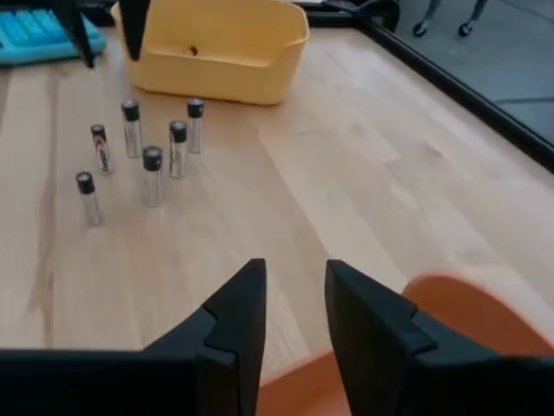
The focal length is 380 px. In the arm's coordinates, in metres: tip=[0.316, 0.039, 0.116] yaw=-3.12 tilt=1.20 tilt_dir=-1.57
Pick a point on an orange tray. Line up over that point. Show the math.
Orange tray: at (472, 316)
Going straight down, the gripper lands at: (278, 384)
Gap right in the image: about 0.091 m
Gap up in the image: about 0.029 m
Image right, in the arm's axes = (cos(yaw), sin(yaw)) = (cos(-3.12), sin(-3.12)) = (-1.000, -0.022)
Image up, in the arm's axes = (-sin(yaw), cos(yaw)) = (0.022, -1.000)
Move = gap right * image right + gap up * image up = 0.091 * (-1.000, -0.022) + 0.029 * (0.022, -1.000) = (-0.090, -0.031) m
Target = tip + move = (0.316, 0.039) + (-0.090, -0.031) = (0.226, 0.008) m
Distance to move = sqrt((-0.090)^2 + (-0.031)^2) = 0.095 m
Lined up before moving (within 0.02 m)? 0.095 >= 0.02, so no
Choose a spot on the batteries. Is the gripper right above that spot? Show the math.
Batteries: at (153, 178)
Going straight down, the gripper lands at: (278, 384)
Gap right in the image: about -0.086 m
Gap up in the image: about 0.149 m
Image right, in the arm's axes = (cos(yaw), sin(yaw)) = (cos(-3.12), sin(-3.12)) = (-1.000, -0.022)
Image up, in the arm's axes = (-sin(yaw), cos(yaw)) = (0.022, -1.000)
Move = gap right * image right + gap up * image up = -0.086 * (-1.000, -0.022) + 0.149 * (0.022, -1.000) = (0.089, -0.147) m
Target = tip + move = (0.316, 0.039) + (0.089, -0.147) = (0.405, -0.108) m
Distance to move = sqrt(0.089^2 + (-0.147)^2) = 0.172 m
Lined up (within 0.02 m)? 0.172 >= 0.02, so no
